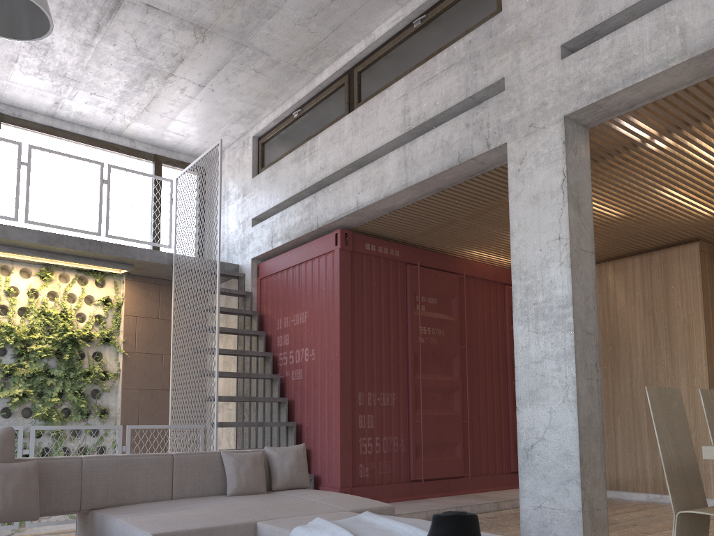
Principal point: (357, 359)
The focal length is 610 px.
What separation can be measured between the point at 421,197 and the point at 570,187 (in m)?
1.91

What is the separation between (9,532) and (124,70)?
570 centimetres

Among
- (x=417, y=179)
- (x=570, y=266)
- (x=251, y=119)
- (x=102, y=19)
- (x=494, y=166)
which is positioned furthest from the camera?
(x=251, y=119)

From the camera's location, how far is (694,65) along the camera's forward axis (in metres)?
3.90

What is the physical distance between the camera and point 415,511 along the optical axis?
631 centimetres

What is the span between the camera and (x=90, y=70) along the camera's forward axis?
7.14 m

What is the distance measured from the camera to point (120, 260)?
7.77 metres

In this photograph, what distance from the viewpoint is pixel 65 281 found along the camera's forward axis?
830 centimetres

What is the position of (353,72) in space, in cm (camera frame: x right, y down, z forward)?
(-4, -321, 685)

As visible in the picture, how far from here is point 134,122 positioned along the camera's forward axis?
8.36 metres

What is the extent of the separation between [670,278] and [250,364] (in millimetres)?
5501

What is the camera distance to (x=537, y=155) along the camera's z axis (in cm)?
470

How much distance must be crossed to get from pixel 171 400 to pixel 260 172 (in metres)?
3.34

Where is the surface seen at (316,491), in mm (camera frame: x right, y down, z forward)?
(-310, 998, 4646)

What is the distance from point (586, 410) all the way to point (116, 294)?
21.7 ft

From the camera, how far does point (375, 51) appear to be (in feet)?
21.5

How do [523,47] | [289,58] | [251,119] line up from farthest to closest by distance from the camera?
[251,119] > [289,58] > [523,47]

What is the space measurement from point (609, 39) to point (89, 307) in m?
6.87

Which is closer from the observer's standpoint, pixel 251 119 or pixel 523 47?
pixel 523 47

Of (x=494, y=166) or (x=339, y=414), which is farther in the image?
(x=339, y=414)

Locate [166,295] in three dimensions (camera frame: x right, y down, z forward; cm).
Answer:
(-272, -93, 877)

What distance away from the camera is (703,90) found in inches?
167

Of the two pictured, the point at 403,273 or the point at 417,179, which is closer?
the point at 417,179
